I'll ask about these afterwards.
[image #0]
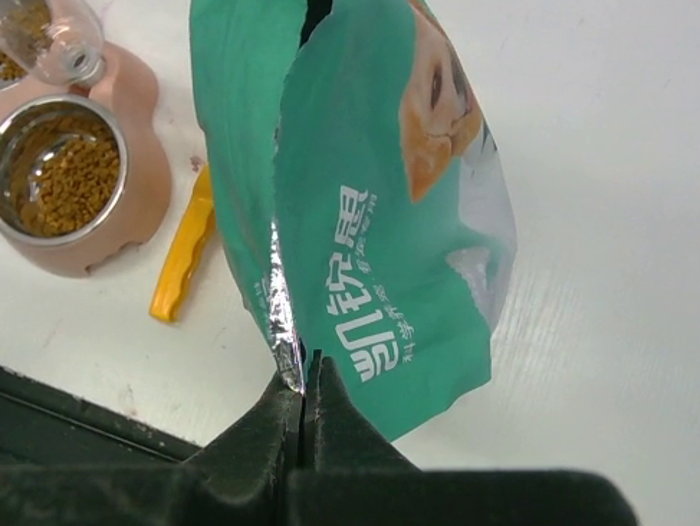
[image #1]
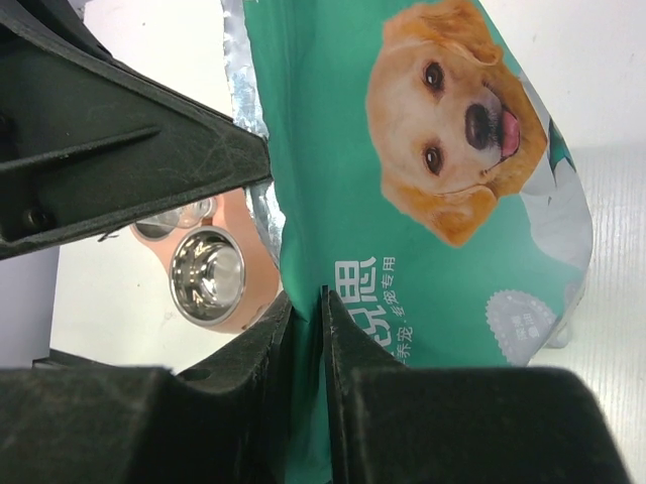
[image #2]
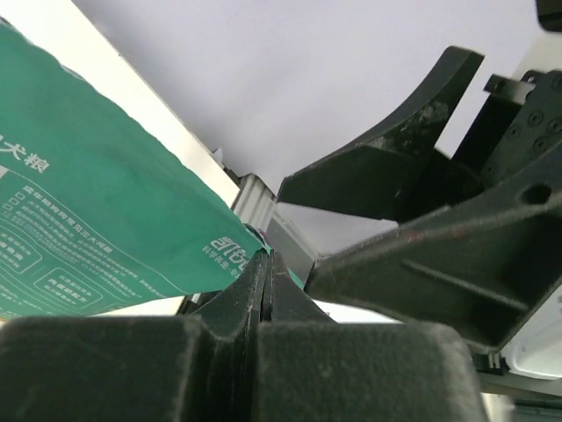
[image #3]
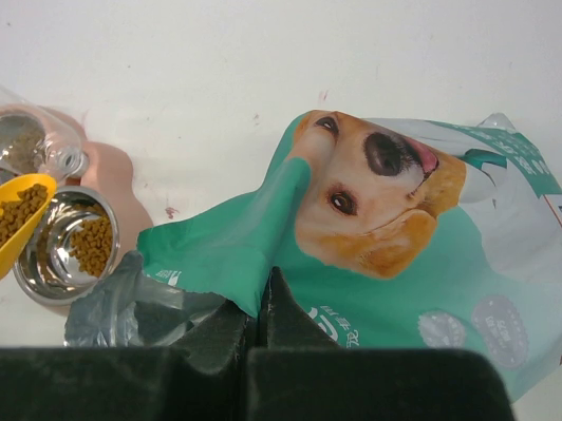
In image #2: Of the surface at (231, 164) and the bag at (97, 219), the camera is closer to the bag at (97, 219).
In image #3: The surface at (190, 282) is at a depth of 135 mm.
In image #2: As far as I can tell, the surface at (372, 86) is 504 mm from the camera.
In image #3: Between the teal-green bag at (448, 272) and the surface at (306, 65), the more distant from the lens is the surface at (306, 65).
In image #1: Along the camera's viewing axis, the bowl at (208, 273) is 574 mm out.
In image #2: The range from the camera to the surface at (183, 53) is 537 mm.
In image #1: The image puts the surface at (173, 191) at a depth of 122 mm.
